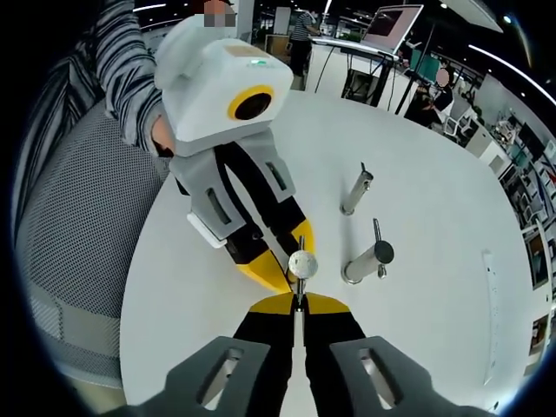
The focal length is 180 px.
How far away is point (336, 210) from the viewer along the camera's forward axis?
0.219 metres

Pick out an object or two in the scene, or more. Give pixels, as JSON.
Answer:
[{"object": "thin cotter pin", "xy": [298, 291]}]

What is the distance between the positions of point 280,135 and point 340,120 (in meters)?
0.154

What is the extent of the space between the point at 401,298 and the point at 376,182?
6.66 inches

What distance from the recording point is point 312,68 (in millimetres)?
1507

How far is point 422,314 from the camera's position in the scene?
0.153 m

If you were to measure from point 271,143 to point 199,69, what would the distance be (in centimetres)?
9.0

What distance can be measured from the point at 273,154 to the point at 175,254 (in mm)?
145

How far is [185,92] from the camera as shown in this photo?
0.066 m

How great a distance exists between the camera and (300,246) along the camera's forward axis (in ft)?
0.424

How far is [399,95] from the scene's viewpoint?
1.390 m

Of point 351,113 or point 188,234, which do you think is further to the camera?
point 351,113

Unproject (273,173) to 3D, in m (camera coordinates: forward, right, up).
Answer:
(0.145, -0.013, 0.031)

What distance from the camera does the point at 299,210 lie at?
14.9 cm

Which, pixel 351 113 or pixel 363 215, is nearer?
pixel 363 215

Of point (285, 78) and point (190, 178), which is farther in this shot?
point (190, 178)

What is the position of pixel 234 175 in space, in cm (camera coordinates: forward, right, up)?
(23.5, -7.2, 4.9)

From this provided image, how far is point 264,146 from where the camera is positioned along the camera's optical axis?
0.463 feet
